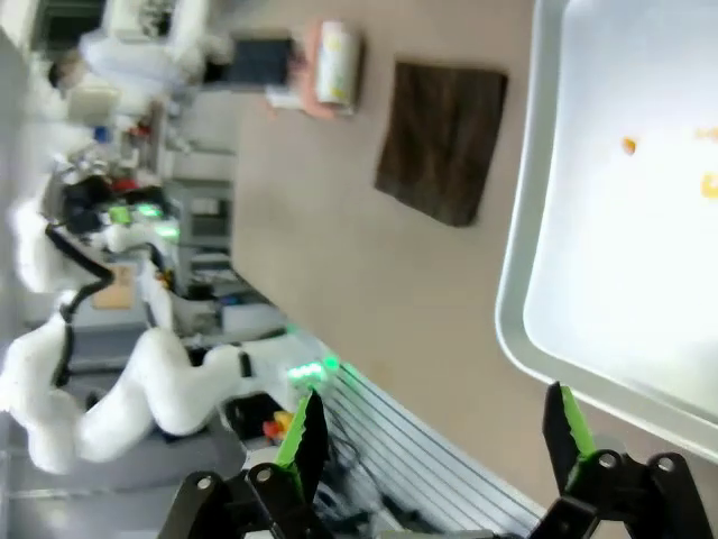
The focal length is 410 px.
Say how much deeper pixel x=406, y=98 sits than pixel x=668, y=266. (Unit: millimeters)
199 mm
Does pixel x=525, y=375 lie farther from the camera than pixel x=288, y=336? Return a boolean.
false
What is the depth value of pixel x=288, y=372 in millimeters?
862 mm
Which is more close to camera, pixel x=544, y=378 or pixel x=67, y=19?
pixel x=544, y=378
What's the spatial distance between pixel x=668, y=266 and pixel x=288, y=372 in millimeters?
753 mm
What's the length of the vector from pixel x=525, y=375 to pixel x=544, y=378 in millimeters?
47 mm
